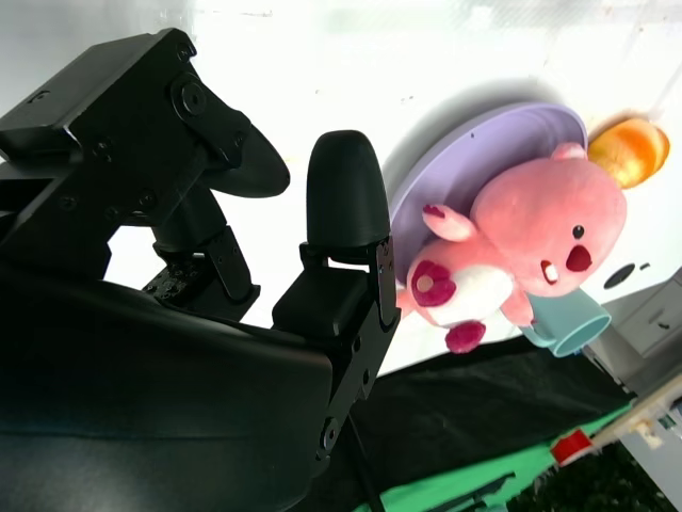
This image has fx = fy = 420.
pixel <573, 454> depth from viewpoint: 38.4 inches.
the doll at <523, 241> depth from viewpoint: 12.1 inches.
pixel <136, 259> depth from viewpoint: 11.2 inches.
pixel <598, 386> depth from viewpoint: 40.5 inches.
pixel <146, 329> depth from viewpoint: 2.4 inches.
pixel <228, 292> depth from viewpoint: 5.0 inches.
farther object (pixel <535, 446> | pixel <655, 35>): Pixel <535, 446>.
